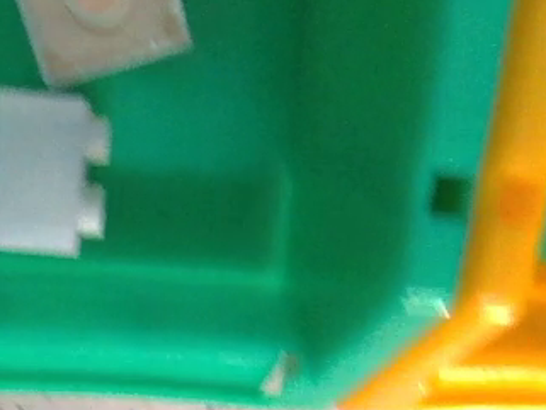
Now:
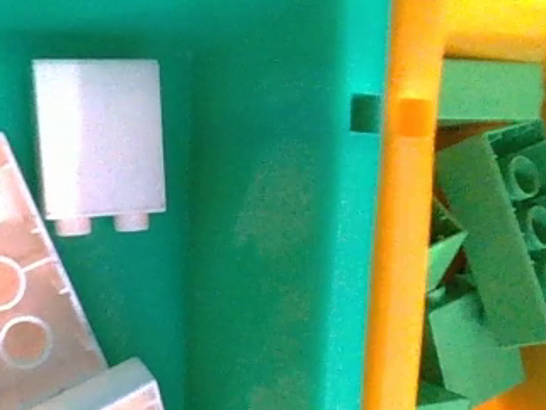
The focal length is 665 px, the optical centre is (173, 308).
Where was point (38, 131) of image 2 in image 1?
out of view
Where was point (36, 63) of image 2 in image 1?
out of view
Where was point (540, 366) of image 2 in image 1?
out of view
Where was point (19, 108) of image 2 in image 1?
out of view
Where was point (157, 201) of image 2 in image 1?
out of view
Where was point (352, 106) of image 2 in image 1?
out of view
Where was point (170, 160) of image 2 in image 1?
out of view
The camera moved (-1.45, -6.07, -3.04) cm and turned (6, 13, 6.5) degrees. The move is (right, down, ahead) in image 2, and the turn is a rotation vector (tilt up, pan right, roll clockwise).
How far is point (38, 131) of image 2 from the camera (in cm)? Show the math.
Match in image 1: out of view, so can't triangulate
Estimated depth: about 16.0 cm
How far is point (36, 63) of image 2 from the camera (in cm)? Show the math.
Match in image 1: out of view, so can't triangulate
Estimated depth: about 15.7 cm
